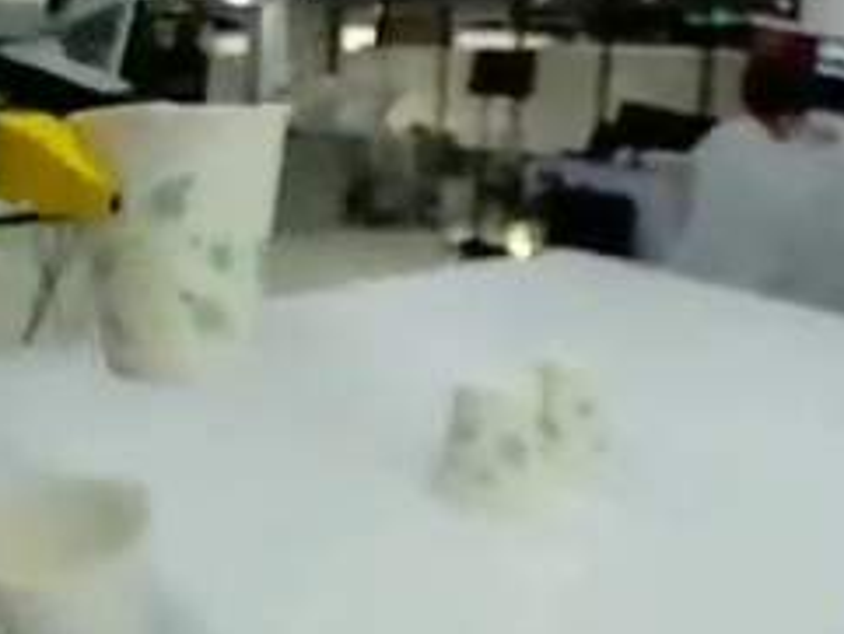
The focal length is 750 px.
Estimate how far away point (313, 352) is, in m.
0.731
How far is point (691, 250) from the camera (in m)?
1.220
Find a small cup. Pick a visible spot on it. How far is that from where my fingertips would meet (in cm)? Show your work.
Where the fingertips would meet: at (471, 626), depth ≈ 12.8 cm
Small cup: at (488, 467), depth ≈ 43.9 cm
Ahead = object depth − fingertip depth = 43.9 − 12.8 = 31.1 cm
Right of the fingertips ≈ 3.6 cm
Down from the fingertips ≈ 3.2 cm
Distance = √(ahead² + right² + down²) = √(31.1² + 3.6² + 3.2²) = 31.5 cm
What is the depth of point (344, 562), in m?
0.391
